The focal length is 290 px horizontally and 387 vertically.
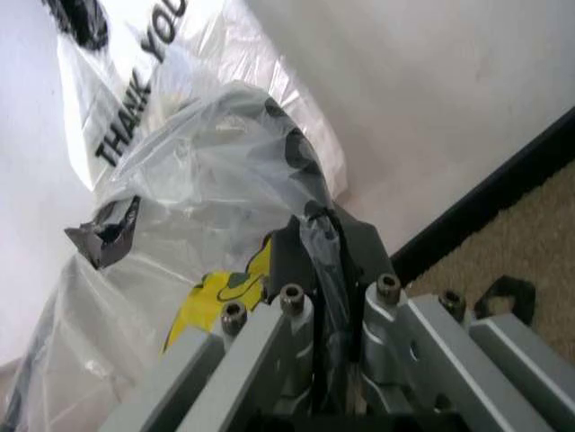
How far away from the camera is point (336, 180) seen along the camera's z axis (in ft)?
1.10

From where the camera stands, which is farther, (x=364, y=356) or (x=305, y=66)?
(x=305, y=66)

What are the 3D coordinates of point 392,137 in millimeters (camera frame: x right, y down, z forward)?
(149, -85, 401)

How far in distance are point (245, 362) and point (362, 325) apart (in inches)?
1.73

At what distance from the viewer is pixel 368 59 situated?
1.205 feet

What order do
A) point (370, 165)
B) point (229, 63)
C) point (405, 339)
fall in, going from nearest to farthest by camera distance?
point (405, 339), point (229, 63), point (370, 165)

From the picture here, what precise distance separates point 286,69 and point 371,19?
4.74 inches

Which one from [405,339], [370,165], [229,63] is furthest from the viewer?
[370,165]

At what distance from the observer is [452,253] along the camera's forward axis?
44.6 centimetres

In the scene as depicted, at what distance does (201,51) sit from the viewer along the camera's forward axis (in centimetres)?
34.1

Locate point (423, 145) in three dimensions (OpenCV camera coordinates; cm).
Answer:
(19.2, -7.6, 40.0)

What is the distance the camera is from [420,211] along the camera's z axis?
438mm

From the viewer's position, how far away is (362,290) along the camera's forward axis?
9.4 centimetres

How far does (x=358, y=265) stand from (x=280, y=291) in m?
0.03

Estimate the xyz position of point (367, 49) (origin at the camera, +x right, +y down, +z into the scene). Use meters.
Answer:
(0.104, -0.159, 0.363)

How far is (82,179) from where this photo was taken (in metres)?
0.44

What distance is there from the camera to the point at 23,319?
64.4 cm

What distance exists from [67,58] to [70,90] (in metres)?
0.03

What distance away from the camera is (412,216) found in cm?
44.2

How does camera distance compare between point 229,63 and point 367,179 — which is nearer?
point 229,63

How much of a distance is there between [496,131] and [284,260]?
0.41 m

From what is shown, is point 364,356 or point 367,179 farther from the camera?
point 367,179

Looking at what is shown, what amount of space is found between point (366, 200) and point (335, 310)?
0.36 m
